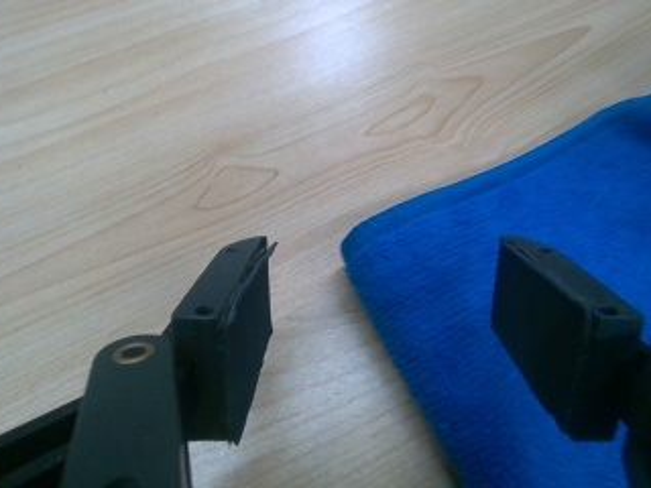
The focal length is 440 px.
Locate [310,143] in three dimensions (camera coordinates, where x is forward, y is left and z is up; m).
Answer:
(0.166, 0.006, 0.038)

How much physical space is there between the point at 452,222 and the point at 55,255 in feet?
0.41

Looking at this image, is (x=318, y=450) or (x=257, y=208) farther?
(x=257, y=208)

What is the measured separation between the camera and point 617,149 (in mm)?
161

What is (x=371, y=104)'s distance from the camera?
177 mm

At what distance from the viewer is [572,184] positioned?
0.15 m

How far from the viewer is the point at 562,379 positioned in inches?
2.84

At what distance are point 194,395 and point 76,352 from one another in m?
0.07

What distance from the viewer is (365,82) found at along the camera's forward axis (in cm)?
18.3

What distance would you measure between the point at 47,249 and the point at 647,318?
0.593 ft

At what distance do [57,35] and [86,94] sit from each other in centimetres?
4.0

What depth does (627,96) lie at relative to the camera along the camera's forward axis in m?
0.19

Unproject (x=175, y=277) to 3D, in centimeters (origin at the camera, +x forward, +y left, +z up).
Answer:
(13.8, 4.6, -1.0)

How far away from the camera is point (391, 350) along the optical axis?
11.6cm

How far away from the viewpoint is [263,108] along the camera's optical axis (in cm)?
17.4

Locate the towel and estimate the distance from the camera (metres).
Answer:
(637, 265), 0.132 metres

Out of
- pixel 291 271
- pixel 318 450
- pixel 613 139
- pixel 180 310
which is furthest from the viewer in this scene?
pixel 613 139

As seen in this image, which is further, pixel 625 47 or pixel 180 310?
pixel 625 47
